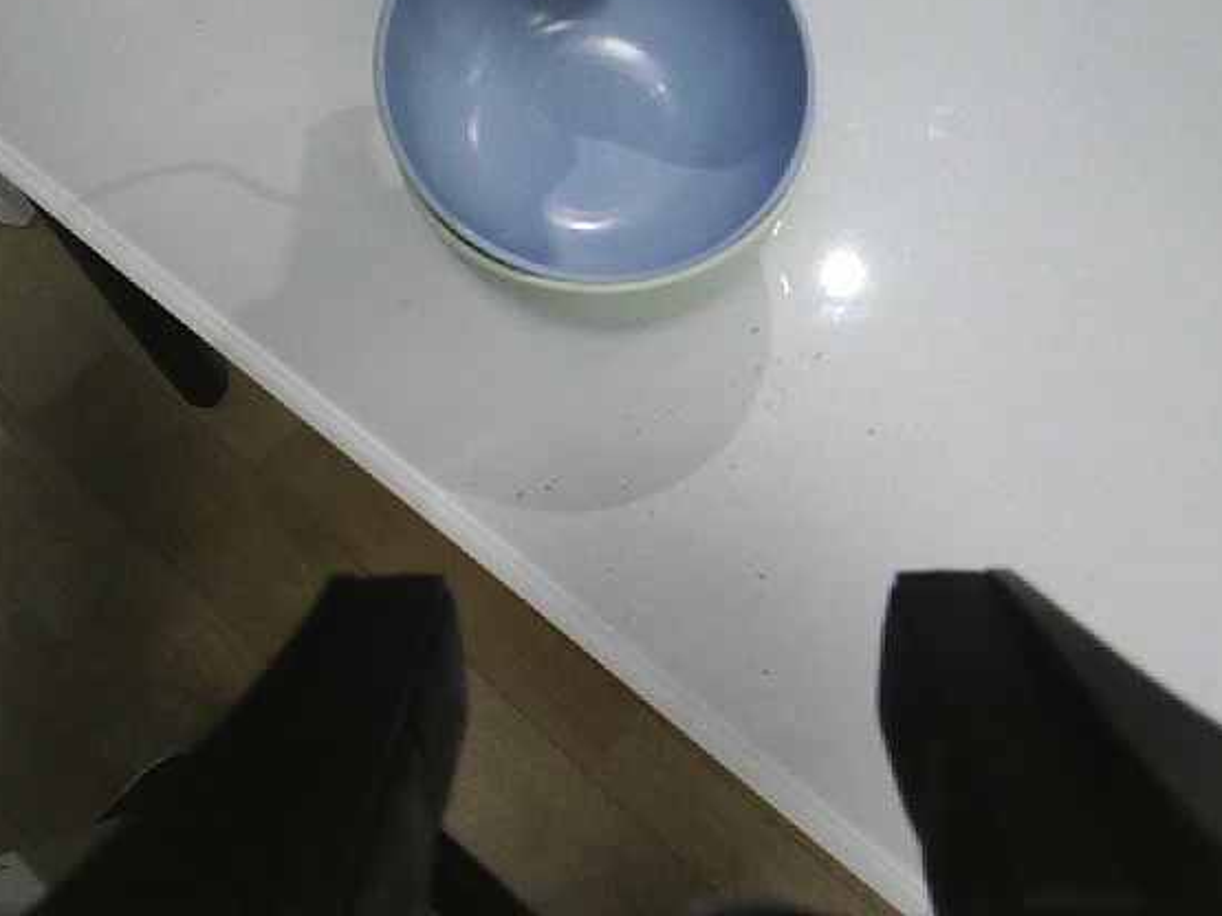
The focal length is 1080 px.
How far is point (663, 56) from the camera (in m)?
0.39
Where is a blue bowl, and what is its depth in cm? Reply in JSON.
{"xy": [602, 133], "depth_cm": 39.2}
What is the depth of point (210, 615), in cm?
116.4
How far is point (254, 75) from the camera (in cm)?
43.2
